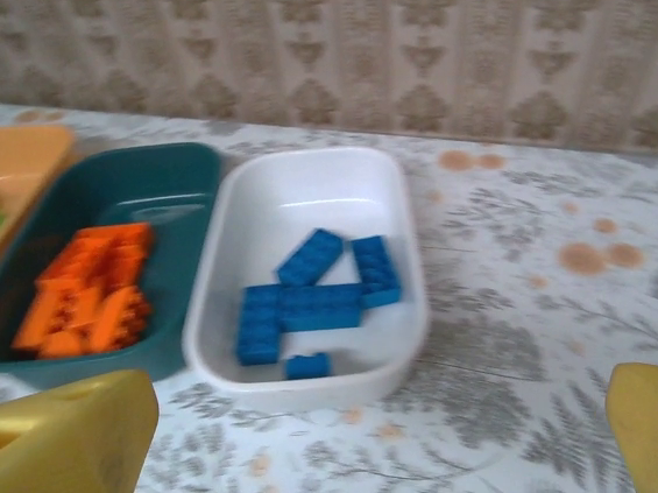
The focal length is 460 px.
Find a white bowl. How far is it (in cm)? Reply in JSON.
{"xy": [316, 163], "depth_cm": 45.2}
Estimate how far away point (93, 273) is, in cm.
38.9
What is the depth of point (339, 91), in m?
0.575
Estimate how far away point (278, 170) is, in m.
0.451
